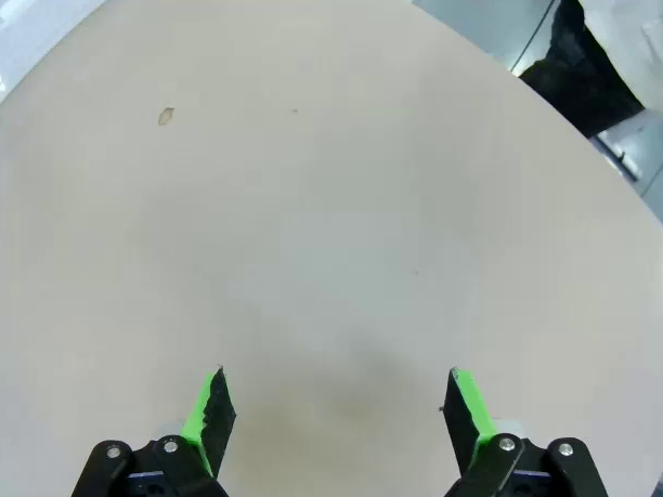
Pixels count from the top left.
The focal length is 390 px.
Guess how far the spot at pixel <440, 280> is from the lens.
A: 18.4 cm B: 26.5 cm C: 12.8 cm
B
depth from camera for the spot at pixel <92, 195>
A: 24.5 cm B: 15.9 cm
A
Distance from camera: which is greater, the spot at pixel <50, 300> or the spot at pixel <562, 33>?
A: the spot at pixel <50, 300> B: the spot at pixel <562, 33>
B
